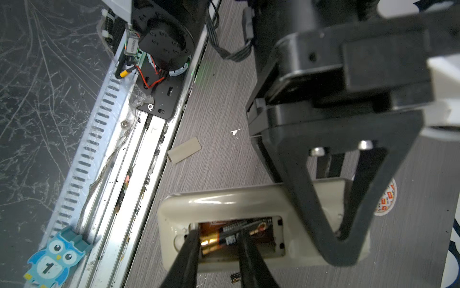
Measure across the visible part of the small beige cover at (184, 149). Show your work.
Actual span ≈ 6.1 cm
Edges: (167, 159), (199, 142)
Span in pixels = √((199 − 167)² + (159 − 142)²) = 36 px
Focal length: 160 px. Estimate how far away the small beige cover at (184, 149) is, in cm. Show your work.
Distance from the camera = focal length × actual span / span in pixels = 160 × 6.1 / 36 = 27.1 cm
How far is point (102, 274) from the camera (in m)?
0.258
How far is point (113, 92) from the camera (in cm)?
26.5
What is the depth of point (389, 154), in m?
0.074
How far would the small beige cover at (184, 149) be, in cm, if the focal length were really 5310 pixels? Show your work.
Distance from the camera = focal length × actual span / span in pixels = 5310 × 6.1 / 36 = 899.7 cm
